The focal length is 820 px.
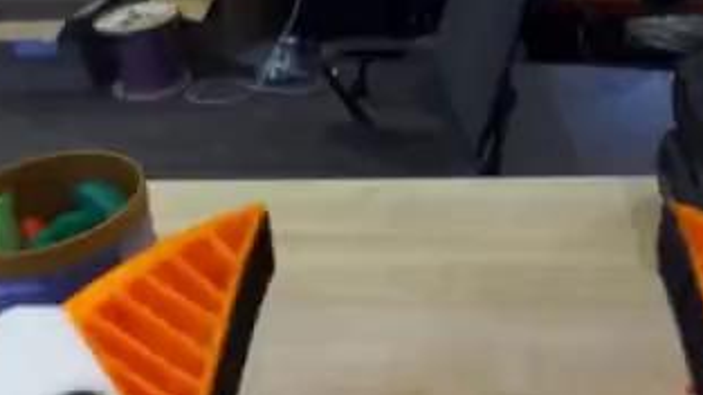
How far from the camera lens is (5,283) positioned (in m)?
0.57

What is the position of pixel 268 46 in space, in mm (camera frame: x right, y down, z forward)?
(-333, -626, 3450)

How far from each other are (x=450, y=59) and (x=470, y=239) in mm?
971

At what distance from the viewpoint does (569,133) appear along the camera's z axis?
4.950 ft

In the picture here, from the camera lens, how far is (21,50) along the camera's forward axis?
3.27 metres

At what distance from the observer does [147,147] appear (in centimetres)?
291.4

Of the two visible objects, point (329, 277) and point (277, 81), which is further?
point (277, 81)

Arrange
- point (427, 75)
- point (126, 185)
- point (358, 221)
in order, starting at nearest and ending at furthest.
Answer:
point (126, 185) → point (358, 221) → point (427, 75)

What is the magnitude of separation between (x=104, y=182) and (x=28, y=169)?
0.06 meters

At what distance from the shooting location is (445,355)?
558mm

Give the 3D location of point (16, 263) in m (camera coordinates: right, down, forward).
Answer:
(-0.211, 0.042, 0.559)

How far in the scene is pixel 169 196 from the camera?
78.7 cm

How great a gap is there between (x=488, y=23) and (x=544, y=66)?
1.075 ft

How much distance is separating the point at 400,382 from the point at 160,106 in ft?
9.07

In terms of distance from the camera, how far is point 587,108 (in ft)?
5.00

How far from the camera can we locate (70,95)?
336.7 cm

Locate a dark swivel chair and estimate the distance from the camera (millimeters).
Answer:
(463, 46), 1503 millimeters

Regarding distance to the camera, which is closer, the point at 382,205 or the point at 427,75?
the point at 382,205
